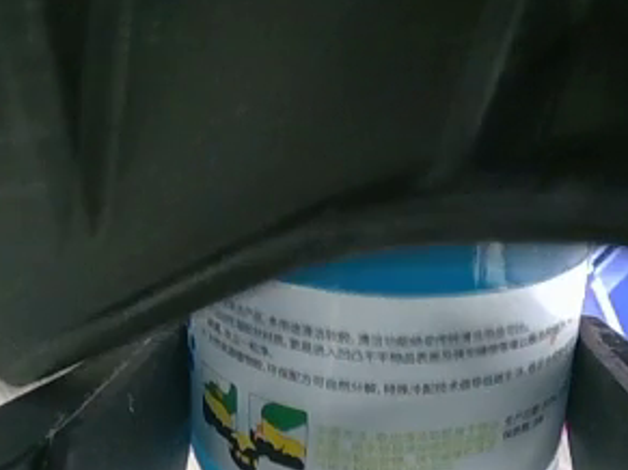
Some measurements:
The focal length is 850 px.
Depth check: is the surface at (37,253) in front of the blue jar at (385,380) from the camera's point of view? yes
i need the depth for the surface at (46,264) 8.3 centimeters
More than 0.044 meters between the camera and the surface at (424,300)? yes
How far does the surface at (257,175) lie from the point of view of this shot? 6.5 centimeters
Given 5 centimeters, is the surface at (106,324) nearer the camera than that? no
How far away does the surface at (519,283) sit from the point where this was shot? 10.8 centimeters
